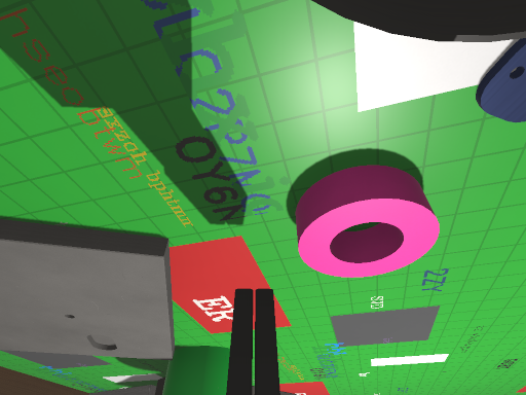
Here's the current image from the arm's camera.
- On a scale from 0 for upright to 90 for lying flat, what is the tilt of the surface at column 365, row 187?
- 0 degrees
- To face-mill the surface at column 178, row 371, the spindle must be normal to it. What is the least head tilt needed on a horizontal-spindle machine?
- 0 degrees
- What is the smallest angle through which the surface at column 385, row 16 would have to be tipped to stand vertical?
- 14 degrees
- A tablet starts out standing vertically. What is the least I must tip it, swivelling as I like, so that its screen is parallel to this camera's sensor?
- 43 degrees
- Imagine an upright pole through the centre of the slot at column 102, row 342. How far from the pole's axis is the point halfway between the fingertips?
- 19.6 centimetres
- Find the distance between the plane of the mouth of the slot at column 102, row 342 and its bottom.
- 0.4 centimetres
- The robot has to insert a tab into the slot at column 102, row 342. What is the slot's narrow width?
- 2.1 centimetres
